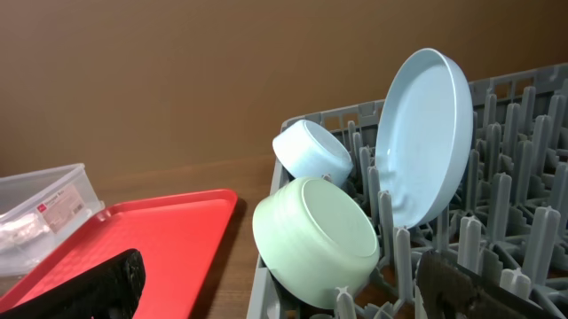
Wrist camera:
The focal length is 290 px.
Operator: find the forward offset of the large grey pegged plastic rack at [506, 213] from the fingertips along the tool axis
A) 2.2 cm
B) 15.8 cm
C) 8.2 cm
D) 4.3 cm
Robot: B
Operator: How far is the large grey pegged plastic rack displaced sideways from the gripper fingers?
A) 21.6 cm to the left
B) 21.6 cm to the right
Robot: B
